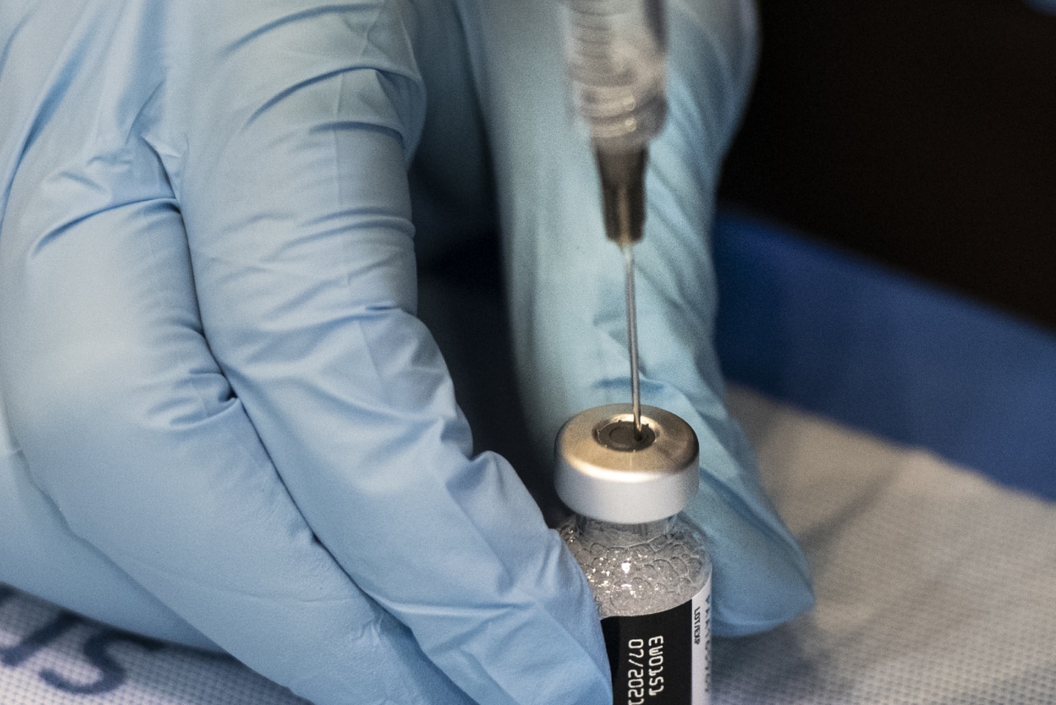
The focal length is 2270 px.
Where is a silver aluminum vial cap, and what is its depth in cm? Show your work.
Pixel: (626, 464)
Edge pixels: (555, 463), (695, 466)
Size in pixels = sqrt((695 - 555)^2 + (466 - 463)^2) = 140 px
Actual size ≈ 1.3 cm
Depth = focal length * actual size / size in pixels = 2270 * 1.3 / 140 = 21.1 cm
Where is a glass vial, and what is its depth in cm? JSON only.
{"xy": [640, 576], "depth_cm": 21.9}
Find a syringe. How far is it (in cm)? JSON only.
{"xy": [613, 66], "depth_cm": 19.2}
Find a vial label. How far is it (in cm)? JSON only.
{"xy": [656, 677], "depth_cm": 22.0}
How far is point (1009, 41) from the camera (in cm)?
28.9
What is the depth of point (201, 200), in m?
0.23
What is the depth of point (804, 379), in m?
0.28
